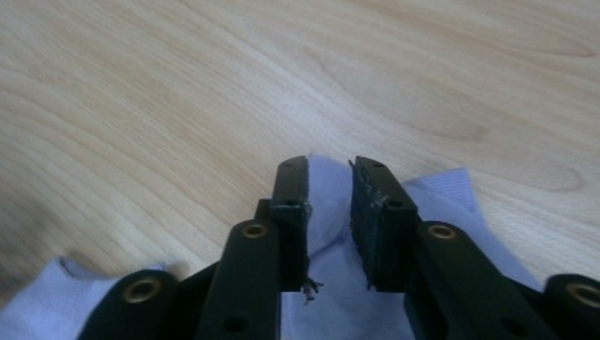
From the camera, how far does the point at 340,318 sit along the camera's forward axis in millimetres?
98

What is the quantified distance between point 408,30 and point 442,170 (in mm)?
78

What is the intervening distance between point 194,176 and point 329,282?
86 millimetres

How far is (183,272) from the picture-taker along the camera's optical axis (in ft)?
0.45

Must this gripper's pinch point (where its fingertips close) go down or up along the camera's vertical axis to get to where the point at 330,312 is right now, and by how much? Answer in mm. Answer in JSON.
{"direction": "down", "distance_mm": 39}

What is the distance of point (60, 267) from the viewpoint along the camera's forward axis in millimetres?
133

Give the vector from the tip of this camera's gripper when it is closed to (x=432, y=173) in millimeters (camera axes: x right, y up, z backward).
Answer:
(50, 5, -23)

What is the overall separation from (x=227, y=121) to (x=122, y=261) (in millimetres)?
83

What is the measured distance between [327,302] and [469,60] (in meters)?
0.13

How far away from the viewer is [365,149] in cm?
14.3

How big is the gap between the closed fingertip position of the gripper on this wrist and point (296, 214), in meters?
0.04

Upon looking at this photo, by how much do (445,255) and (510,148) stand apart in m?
0.10

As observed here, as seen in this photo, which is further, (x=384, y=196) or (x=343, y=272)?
(x=343, y=272)

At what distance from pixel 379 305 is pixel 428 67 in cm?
11.6

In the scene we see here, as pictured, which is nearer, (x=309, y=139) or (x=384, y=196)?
(x=384, y=196)

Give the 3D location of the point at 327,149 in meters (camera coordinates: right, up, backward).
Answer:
(0.013, 0.010, -0.146)

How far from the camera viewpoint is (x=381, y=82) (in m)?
0.15

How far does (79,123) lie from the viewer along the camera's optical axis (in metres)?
0.17

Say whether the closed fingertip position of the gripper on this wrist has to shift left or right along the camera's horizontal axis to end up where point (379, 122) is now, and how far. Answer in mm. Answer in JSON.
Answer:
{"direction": "right", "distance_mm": 30}

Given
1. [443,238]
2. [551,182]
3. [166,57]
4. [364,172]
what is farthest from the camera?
[166,57]

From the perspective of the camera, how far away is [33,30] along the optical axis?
0.20 metres

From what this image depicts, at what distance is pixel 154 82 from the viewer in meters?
0.17

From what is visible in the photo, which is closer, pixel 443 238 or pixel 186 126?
pixel 443 238

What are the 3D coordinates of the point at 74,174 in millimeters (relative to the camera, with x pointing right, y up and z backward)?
(-119, -3, -161)

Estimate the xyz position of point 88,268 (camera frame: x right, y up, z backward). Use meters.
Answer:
(-0.099, -0.047, -0.144)

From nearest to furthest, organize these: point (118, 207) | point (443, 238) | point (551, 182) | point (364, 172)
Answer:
point (443, 238) < point (364, 172) < point (551, 182) < point (118, 207)

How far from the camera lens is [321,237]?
11.1 cm
